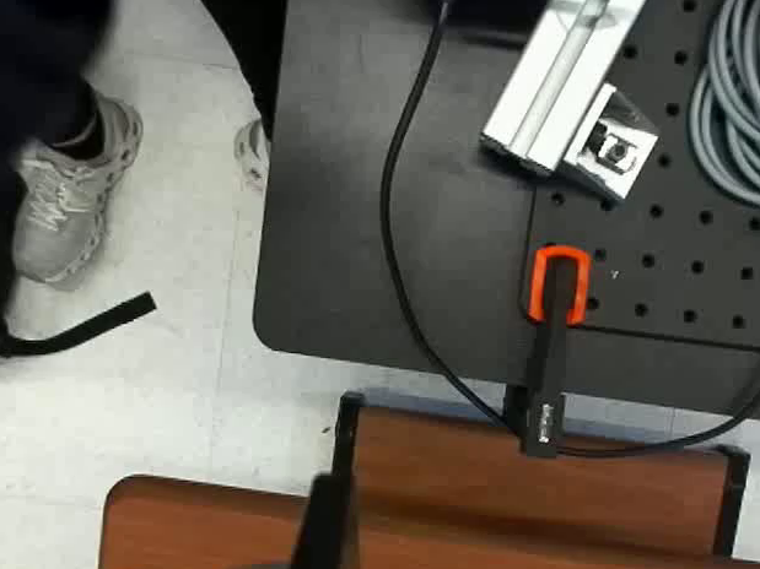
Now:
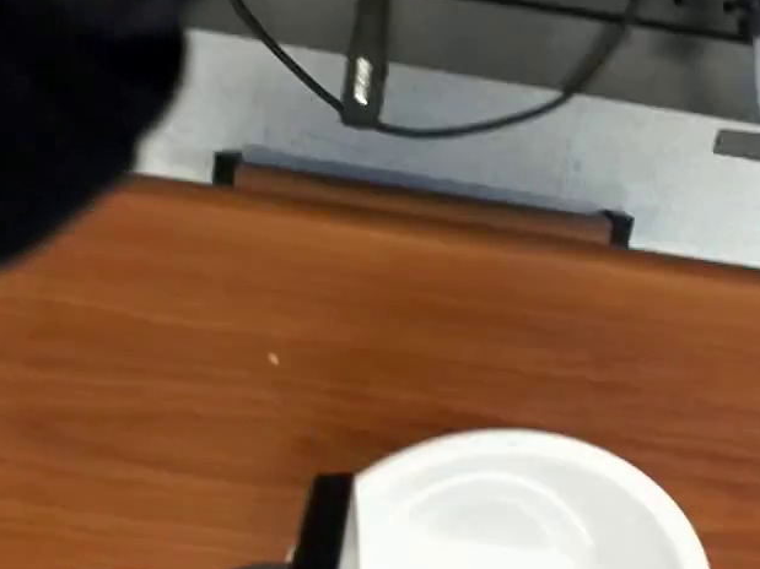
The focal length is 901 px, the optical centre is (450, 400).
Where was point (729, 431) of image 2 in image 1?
out of view
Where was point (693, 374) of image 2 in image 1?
out of view
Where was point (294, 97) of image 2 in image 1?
hidden
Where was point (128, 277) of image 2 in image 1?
out of view
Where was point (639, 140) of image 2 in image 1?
hidden
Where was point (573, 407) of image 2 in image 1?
out of view
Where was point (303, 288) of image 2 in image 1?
out of view
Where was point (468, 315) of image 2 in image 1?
out of view
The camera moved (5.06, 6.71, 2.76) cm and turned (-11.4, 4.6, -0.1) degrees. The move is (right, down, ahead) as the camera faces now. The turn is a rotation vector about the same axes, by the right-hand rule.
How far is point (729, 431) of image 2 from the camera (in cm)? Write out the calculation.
In image 1: out of view, so can't triangulate
Depth: about 47.6 cm
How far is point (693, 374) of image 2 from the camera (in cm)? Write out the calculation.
In image 1: out of view, so can't triangulate
Depth: about 46.4 cm
